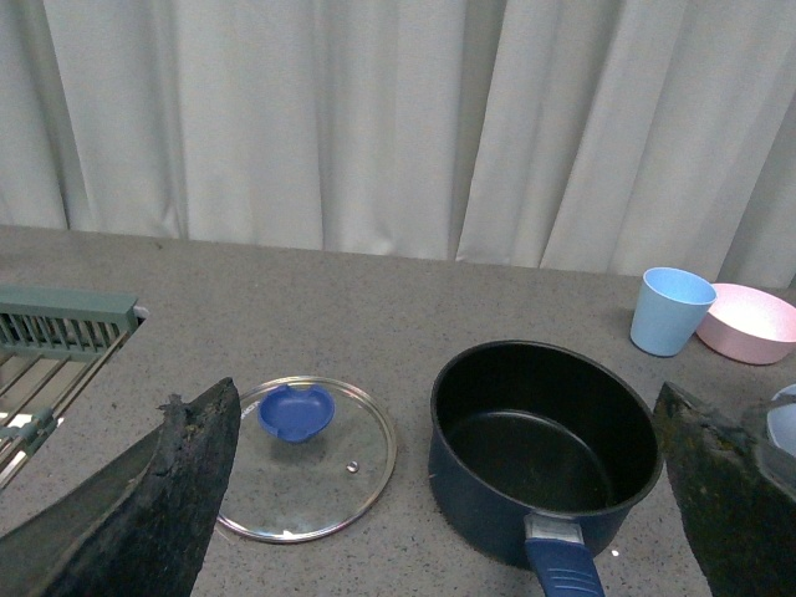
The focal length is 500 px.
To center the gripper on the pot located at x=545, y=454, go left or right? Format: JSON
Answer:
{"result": "right"}
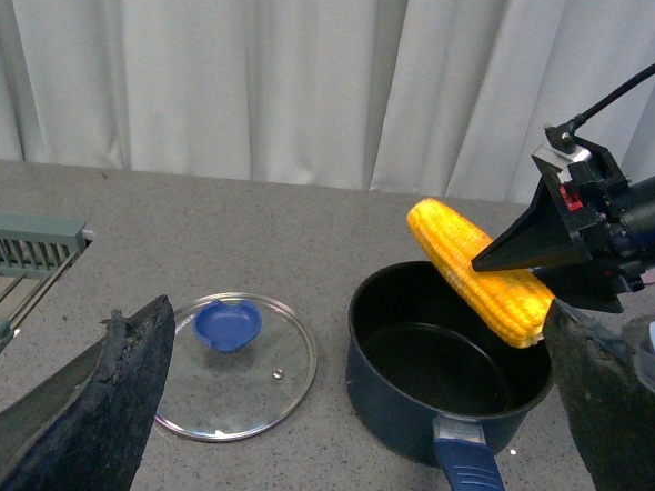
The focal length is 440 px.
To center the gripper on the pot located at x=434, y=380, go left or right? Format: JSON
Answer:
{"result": "right"}
